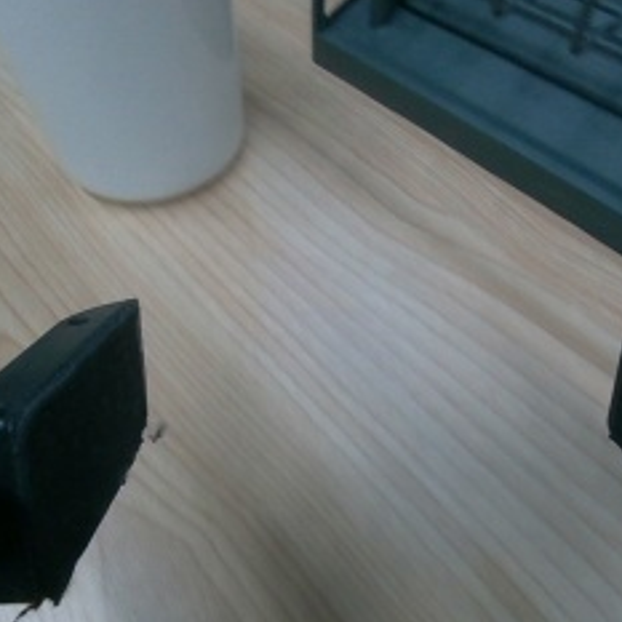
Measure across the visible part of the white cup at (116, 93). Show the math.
Actual span ≈ 6.1 cm
Opposite edges: (25, 93), (238, 93)
Span in pixels = 238 − 25 = 213 px
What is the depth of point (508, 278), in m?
0.17
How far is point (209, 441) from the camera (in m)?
0.14
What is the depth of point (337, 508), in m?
0.13
